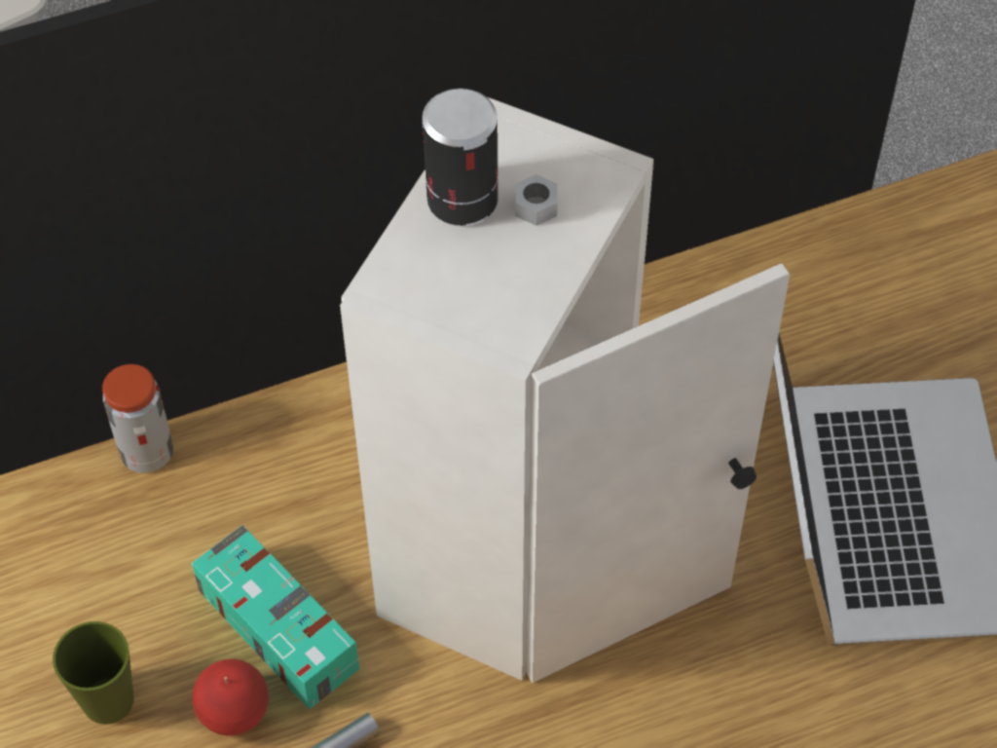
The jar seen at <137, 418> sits 2.36 m from the camera.
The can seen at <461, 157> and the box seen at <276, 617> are 0.69 m apart.
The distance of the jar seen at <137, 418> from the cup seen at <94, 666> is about 0.28 m.
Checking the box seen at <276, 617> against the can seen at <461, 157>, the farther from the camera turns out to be the box.
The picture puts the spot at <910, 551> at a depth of 2.39 m.
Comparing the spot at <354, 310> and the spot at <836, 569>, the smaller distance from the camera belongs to the spot at <354, 310>.
